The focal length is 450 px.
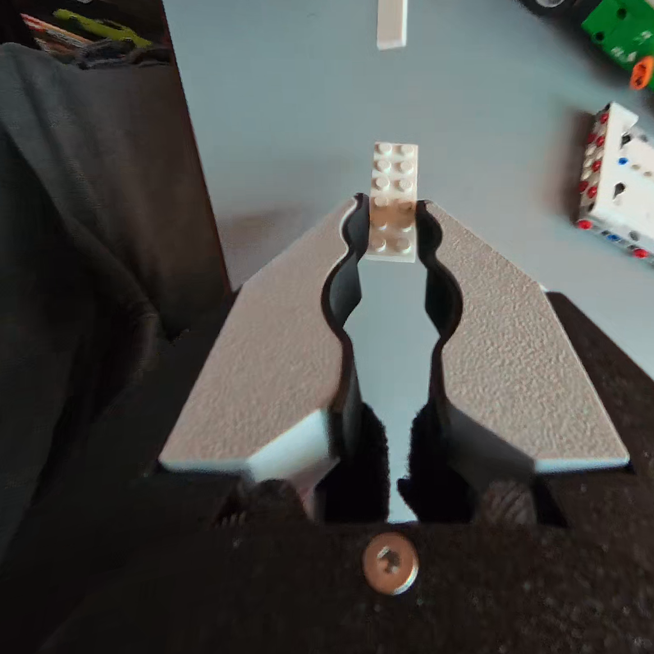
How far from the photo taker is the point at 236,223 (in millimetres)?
167

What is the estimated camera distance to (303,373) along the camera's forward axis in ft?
0.265

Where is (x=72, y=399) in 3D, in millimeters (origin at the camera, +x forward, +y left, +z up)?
(243, 116, -30)

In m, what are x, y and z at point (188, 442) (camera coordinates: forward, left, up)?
(0.074, 0.019, -0.016)

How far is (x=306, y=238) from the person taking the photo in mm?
112

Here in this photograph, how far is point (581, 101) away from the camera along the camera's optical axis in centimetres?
21.2

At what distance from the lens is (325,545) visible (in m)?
0.057

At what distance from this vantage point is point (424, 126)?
0.190 m

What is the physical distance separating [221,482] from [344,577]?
2.3 centimetres

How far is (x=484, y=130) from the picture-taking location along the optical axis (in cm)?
19.6

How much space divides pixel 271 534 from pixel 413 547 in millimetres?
16

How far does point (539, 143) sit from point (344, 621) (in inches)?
8.59

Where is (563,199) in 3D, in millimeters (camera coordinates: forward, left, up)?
(197, -115, 62)

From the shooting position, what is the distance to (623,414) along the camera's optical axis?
0.067 meters

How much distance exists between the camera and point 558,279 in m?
0.187
